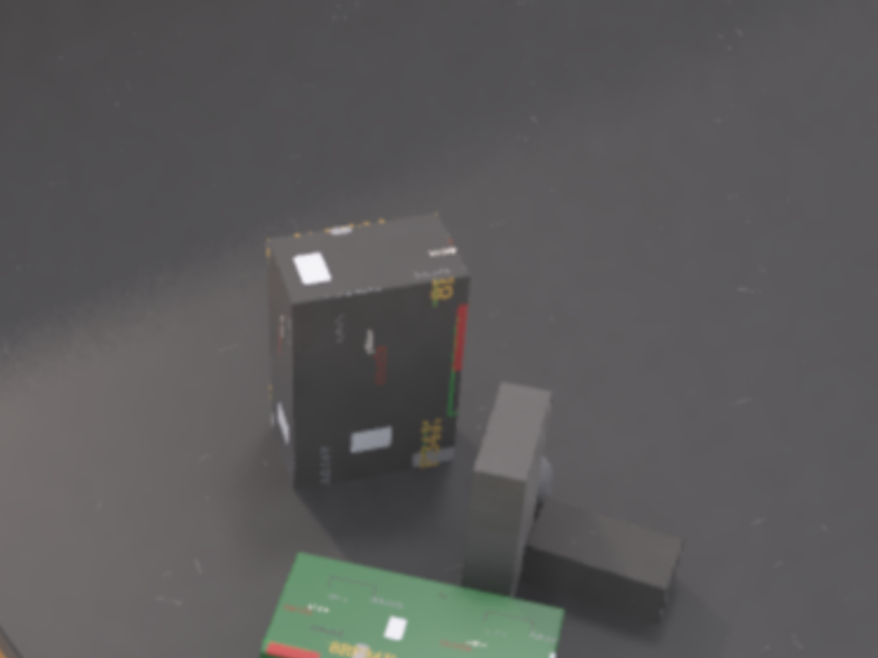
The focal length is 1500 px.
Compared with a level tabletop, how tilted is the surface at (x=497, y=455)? around 0°
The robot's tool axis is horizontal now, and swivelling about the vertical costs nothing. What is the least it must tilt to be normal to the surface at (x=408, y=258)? around 90°
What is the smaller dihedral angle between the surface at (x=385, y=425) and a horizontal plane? around 90°
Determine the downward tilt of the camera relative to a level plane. around 40°
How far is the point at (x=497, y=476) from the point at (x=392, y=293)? around 5.4 inches
